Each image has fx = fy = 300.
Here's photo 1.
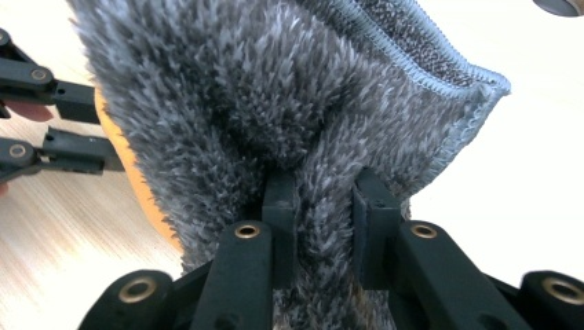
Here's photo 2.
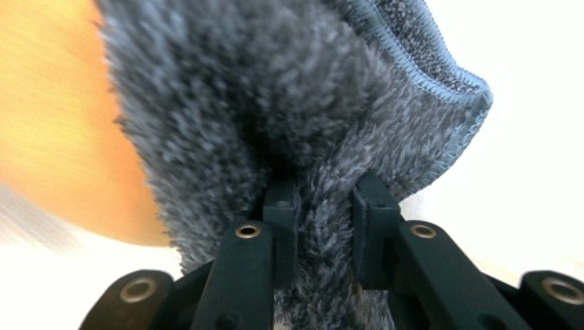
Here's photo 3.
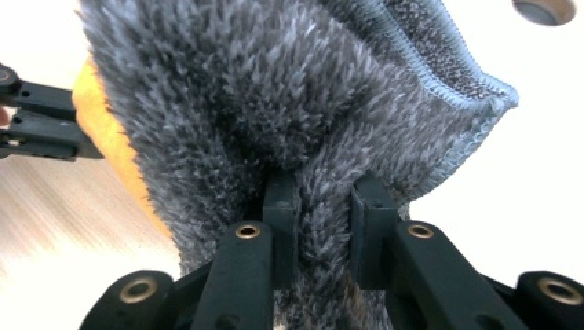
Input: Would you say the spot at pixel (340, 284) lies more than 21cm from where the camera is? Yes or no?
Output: No.
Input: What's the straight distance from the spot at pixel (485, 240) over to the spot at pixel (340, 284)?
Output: 14.2cm.
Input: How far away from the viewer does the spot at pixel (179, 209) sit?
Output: 8.3cm.
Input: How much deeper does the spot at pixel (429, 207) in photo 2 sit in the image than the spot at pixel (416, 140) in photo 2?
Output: 4.6cm.
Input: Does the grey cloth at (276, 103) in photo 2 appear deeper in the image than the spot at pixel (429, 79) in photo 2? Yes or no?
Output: No.
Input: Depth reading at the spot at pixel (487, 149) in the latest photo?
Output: 20.4cm.
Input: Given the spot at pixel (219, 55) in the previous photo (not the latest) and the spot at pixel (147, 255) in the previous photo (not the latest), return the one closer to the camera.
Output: The spot at pixel (219, 55) in the previous photo (not the latest).
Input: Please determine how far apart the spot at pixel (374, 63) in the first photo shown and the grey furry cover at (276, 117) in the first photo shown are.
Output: 3.9cm.
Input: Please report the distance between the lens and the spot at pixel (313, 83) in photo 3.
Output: 7.7cm.
